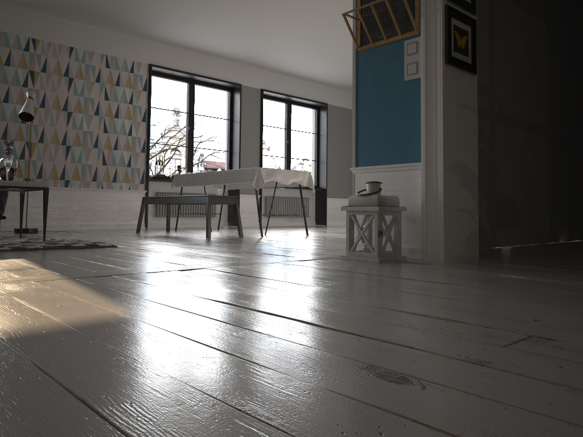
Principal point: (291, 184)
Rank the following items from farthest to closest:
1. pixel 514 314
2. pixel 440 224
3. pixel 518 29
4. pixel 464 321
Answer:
pixel 518 29 > pixel 440 224 > pixel 514 314 > pixel 464 321

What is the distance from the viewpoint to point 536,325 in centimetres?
129

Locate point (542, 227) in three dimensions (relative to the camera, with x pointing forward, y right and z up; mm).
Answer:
(4993, 2486, -429)

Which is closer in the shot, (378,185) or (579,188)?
(378,185)

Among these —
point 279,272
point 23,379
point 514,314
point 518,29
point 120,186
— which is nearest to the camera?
point 23,379

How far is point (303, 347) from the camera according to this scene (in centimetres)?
106

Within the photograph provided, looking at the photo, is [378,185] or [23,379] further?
[378,185]

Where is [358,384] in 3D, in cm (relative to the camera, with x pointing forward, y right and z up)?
(83, 11, -33)

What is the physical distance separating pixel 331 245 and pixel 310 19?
3951 millimetres

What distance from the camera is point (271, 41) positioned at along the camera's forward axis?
26.4 ft

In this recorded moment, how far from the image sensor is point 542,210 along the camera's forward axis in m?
5.02

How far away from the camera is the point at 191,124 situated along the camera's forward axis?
8835 millimetres

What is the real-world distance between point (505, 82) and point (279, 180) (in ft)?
8.52

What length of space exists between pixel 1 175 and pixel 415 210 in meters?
3.58

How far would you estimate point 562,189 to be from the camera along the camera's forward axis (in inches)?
212

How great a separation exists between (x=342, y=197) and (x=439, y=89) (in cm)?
814

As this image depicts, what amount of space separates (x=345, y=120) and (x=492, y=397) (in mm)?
10628

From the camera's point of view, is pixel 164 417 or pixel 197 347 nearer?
pixel 164 417

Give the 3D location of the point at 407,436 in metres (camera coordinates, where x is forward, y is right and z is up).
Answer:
(0.64, 0.15, -0.32)

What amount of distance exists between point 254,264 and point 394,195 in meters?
1.07

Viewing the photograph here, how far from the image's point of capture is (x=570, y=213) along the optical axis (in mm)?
5534

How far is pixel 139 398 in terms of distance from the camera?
76cm

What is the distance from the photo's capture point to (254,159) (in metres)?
9.45
